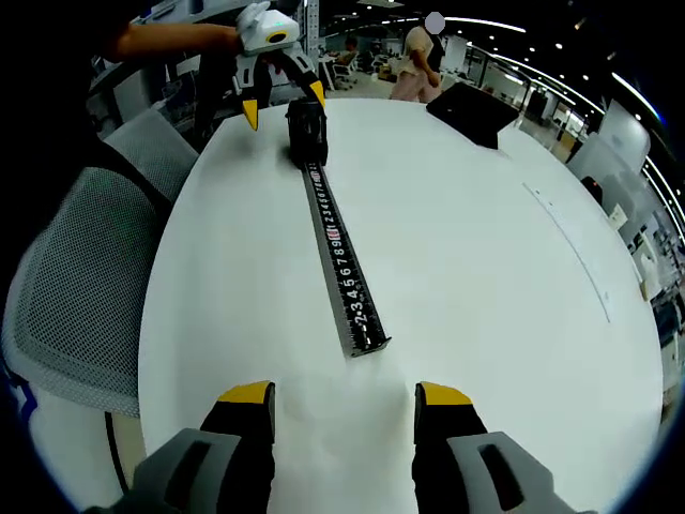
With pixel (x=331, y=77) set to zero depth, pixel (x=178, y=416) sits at -3011 millimeters.
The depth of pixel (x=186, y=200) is 244 millimeters.
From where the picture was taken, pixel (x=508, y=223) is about 230 millimeters away.
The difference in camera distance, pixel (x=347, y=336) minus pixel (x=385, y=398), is 23 millimeters.
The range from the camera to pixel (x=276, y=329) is 159 millimeters.
